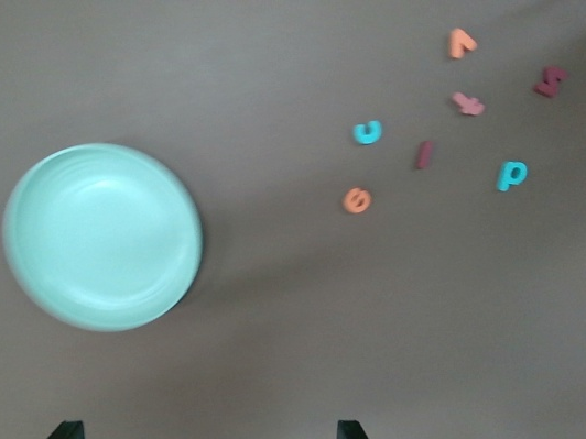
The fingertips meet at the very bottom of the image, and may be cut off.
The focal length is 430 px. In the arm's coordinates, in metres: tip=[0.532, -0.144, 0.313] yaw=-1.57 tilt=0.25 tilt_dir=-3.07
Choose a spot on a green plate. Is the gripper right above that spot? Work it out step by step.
Green plate: at (101, 228)
Going straight down, the gripper lands at: (223, 229)
Error right in the picture ≈ -0.130 m
Error up in the picture ≈ 0.006 m
Picture right, in the arm's axes = (cos(yaw), sin(yaw)) = (cos(-1.57), sin(-1.57)) = (0.001, -1.000)
Picture up, in the arm's axes = (-sin(yaw), cos(yaw)) = (1.000, 0.001)
Move = error right × picture right + error up × picture up = -0.130 × (0.001, -1.000) + 0.006 × (1.000, 0.001) = (0.006, 0.130) m
New position = tip + move = (0.532, -0.144) + (0.006, 0.130) = (0.538, -0.014) m
Distance to move = √(0.006² + 0.130²) = 0.130 m
Lined up (within 0.02 m)? 0.130 ≥ 0.02, so no
